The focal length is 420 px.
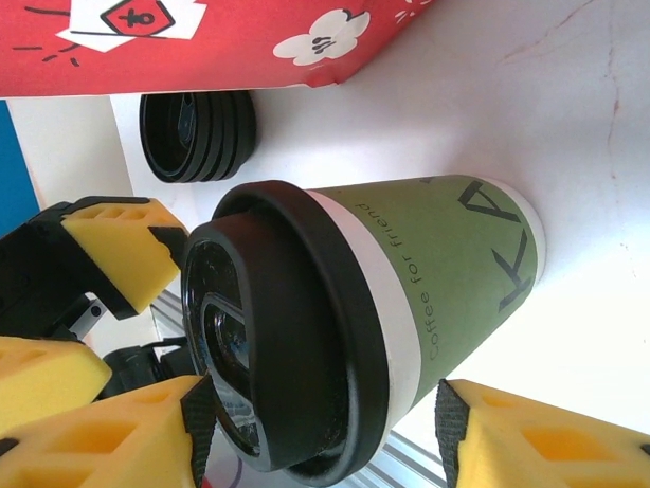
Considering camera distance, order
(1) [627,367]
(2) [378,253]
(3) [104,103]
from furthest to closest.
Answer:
(3) [104,103], (1) [627,367], (2) [378,253]

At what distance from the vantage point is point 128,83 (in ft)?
0.50

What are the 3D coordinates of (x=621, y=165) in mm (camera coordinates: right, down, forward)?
(100, -26, 140)

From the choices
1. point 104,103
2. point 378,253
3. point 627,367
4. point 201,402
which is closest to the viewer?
point 201,402

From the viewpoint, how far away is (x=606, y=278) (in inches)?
6.02

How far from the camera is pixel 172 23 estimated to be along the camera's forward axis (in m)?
0.12

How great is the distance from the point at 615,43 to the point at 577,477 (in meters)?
0.14

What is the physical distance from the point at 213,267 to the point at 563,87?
0.14 meters

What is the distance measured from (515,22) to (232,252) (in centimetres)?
13.7

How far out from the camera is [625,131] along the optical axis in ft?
0.45

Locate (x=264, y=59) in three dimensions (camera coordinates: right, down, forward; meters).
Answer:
(-0.024, -0.071, 0.161)

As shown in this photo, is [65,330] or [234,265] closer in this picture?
[234,265]

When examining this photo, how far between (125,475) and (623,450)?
2.85 inches

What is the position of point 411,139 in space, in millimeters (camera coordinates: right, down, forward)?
(43, -52, 206)

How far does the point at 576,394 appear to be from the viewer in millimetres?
173

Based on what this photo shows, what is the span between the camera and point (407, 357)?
102 millimetres

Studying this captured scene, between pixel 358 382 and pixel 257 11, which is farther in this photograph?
pixel 257 11

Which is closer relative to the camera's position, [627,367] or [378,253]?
[378,253]

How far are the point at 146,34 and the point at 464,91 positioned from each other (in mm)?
125

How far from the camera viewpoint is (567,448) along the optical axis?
0.07 m

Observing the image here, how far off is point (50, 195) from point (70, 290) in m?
0.57

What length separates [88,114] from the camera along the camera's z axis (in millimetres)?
682

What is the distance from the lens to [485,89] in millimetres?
170
